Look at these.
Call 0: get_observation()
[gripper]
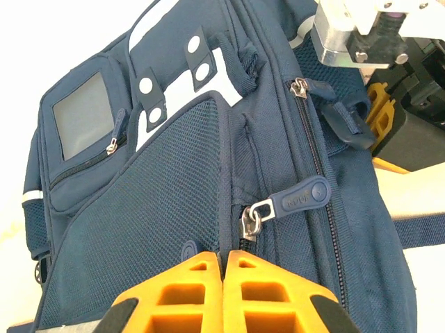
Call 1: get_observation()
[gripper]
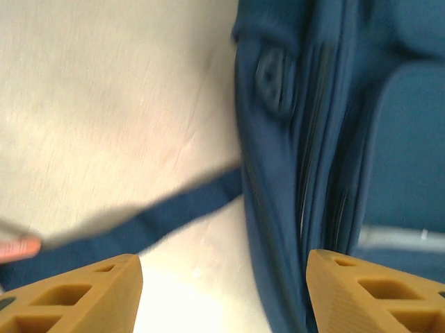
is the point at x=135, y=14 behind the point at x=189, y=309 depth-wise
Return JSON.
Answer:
{"result": false}
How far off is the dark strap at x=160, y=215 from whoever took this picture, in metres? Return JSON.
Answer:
{"result_m": 0.175}
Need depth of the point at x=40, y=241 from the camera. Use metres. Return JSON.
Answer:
{"result_m": 0.153}
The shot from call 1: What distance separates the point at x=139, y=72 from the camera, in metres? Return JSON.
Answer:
{"result_m": 0.159}
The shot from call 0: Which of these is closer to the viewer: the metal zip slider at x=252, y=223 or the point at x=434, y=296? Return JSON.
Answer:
{"result": "metal zip slider at x=252, y=223"}
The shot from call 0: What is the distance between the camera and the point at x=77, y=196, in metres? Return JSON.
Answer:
{"result_m": 0.281}
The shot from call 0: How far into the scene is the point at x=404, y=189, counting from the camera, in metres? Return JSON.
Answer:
{"result_m": 0.240}
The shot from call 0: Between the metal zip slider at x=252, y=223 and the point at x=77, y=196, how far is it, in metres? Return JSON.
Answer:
{"result_m": 0.233}
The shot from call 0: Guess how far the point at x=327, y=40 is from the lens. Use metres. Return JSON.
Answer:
{"result_m": 0.139}
